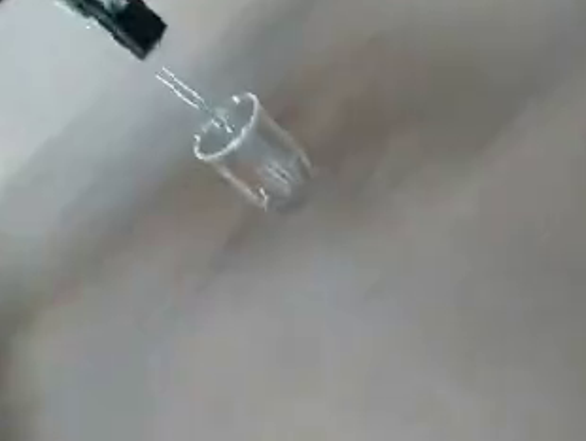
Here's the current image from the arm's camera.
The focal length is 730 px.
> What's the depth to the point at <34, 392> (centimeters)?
about 50.9 centimeters
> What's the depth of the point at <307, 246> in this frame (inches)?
about 16.5 inches
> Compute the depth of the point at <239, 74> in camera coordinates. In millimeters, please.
about 613 millimeters
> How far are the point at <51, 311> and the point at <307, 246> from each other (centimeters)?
about 24.6 centimeters
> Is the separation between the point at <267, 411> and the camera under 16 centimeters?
no
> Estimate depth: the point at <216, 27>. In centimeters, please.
about 70.8 centimeters
